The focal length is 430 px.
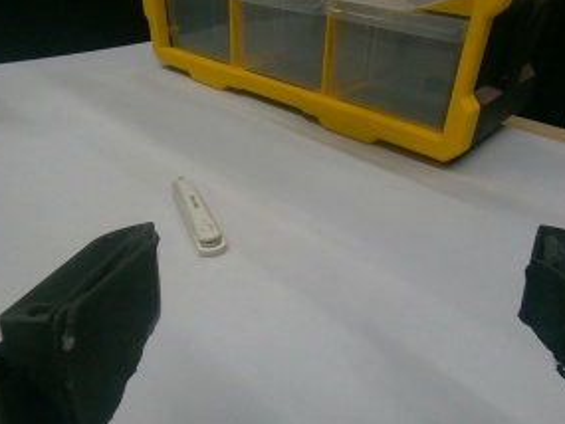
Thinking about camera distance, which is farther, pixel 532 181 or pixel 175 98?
pixel 175 98

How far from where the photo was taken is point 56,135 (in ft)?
1.206

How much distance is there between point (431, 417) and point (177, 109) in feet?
1.162

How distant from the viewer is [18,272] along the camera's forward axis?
0.225 m

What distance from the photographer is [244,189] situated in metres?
0.300

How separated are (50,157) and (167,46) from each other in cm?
24.6

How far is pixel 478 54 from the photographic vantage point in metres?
0.287

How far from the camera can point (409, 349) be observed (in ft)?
0.610

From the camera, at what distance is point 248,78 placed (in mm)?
438

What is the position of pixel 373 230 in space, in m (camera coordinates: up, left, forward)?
(-0.012, -0.056, 0.261)

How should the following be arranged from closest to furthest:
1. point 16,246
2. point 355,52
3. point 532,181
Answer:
point 16,246
point 532,181
point 355,52

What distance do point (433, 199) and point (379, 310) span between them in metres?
0.118

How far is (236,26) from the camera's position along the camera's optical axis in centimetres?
43.6

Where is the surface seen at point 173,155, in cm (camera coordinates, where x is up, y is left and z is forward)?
(4.4, 8.4, 34.0)

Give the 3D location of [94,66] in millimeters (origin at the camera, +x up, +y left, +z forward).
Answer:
(179, 231, 539)

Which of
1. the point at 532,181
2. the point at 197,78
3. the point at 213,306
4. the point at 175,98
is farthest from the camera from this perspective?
the point at 197,78

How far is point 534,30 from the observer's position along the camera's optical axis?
0.341 meters

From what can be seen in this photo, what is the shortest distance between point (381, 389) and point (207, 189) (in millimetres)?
180

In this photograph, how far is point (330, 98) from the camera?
385 millimetres

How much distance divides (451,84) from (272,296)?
20.6 cm

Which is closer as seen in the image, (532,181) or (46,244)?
(46,244)

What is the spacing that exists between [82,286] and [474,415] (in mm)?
154

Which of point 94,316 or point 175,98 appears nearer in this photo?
point 94,316
